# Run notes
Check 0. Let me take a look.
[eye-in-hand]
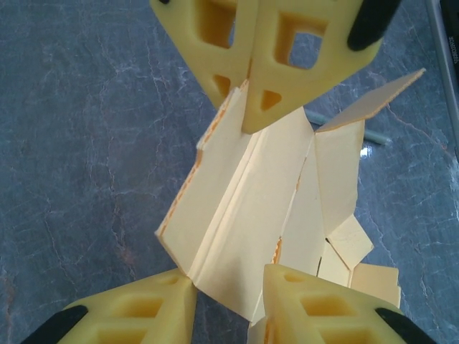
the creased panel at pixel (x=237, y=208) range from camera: 94 mm
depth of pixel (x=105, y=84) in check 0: 317 mm
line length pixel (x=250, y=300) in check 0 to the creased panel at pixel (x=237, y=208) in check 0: 41 mm
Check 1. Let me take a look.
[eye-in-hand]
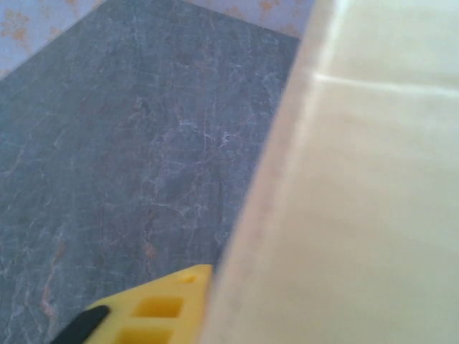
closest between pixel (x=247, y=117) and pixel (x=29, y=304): pixel (x=29, y=304)
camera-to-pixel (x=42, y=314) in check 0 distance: 238 mm
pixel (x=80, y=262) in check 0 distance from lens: 255 mm
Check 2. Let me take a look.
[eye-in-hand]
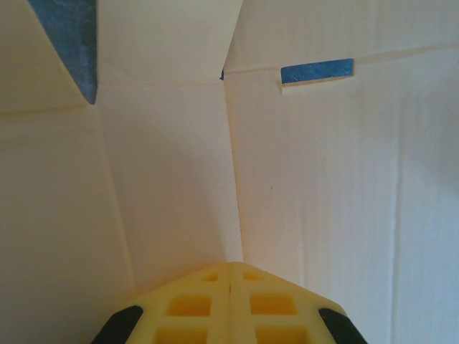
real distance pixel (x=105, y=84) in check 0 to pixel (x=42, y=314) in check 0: 236 mm
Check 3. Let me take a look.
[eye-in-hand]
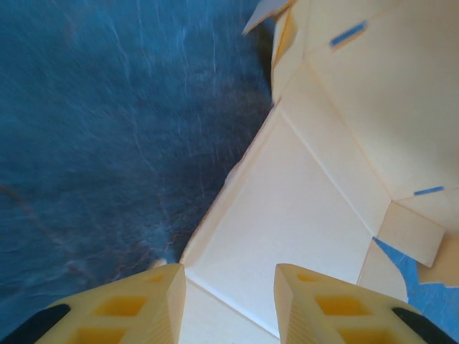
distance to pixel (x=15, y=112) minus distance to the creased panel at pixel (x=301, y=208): -92 mm
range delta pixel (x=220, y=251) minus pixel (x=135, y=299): 66 mm
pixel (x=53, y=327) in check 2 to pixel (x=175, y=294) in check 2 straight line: 29 mm
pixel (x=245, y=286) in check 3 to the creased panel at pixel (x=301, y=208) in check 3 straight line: 61 mm
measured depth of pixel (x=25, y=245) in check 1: 320 mm
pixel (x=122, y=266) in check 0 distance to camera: 257 mm
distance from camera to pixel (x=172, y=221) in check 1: 360 mm
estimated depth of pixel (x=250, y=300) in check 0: 109 mm
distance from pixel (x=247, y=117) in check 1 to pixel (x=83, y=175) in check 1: 268 mm
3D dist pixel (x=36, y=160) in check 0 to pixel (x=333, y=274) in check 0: 310 mm
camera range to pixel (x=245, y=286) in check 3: 148 mm
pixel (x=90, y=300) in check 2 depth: 70 mm
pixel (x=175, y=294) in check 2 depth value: 70 mm
